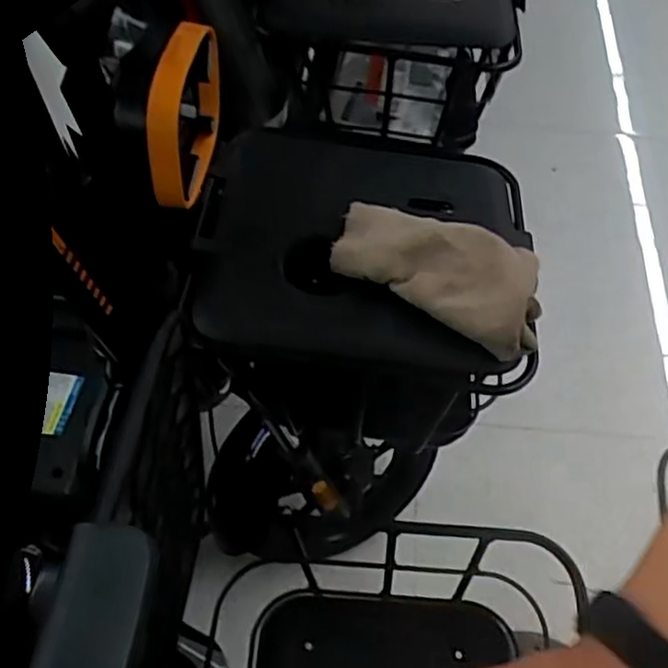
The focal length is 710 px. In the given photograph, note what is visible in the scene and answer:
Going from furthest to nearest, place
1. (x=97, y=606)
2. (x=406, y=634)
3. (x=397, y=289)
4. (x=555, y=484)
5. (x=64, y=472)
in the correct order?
(x=555, y=484)
(x=64, y=472)
(x=406, y=634)
(x=397, y=289)
(x=97, y=606)

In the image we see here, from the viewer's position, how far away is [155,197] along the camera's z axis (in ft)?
1.89

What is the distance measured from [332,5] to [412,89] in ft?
0.73

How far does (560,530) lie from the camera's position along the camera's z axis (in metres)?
1.27

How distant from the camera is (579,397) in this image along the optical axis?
1.35m

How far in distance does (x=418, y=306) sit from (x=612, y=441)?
2.790 ft

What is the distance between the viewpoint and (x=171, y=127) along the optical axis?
1.759 feet

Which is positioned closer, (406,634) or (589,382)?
(406,634)

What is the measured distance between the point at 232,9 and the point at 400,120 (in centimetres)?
25.0

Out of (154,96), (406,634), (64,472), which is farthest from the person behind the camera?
(64,472)

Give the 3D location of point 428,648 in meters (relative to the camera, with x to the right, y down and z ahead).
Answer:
(0.091, 0.304, 0.684)

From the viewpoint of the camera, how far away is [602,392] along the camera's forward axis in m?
1.36

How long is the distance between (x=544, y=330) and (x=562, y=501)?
34.3 centimetres

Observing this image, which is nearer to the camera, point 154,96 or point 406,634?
point 154,96

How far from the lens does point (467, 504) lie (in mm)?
1254

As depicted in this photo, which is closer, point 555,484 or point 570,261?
point 555,484

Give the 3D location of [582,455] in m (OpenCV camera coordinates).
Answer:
(0.449, 0.220, 1.276)

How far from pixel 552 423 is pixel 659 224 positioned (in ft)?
1.54

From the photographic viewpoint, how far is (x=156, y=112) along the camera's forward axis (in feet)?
1.73

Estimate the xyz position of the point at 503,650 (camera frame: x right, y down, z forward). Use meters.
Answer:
(0.158, 0.294, 0.657)

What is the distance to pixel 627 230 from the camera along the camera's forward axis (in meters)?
1.55

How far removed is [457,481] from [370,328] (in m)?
0.72

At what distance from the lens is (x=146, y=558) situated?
0.692 feet
